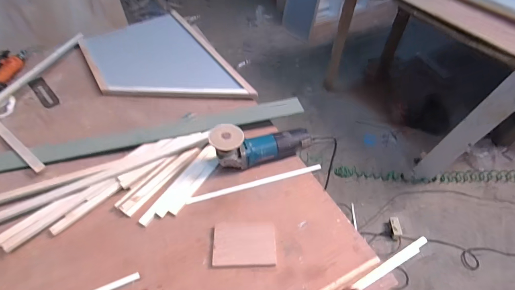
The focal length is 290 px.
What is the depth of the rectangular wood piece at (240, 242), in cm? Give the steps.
Endpoints: (212, 244), (275, 244)
Physical size: about 13.2 cm
Size in pixels = 275 - 212 = 63 px
Distance = focal length * physical size / size in pixels = 290 * 13.2 / 63 = 60.8 cm
